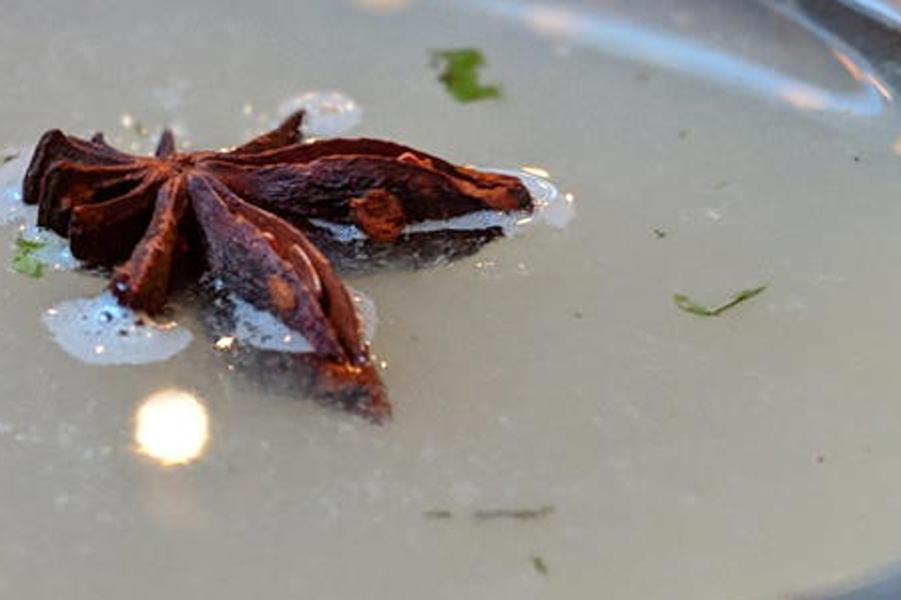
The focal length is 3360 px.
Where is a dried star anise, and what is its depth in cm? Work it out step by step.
Pixel: (263, 225)
Edge pixels: (27, 199), (528, 207)
Apparent span = √((528 - 27)² + (207 - 199)²) = 501 px
True span ≈ 2.6 cm
Distance = focal length × true span / apparent span = 3360 × 2.6 / 501 = 17.4 cm
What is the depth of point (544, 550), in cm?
15.5
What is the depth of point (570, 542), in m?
0.155
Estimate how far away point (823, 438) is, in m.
0.164
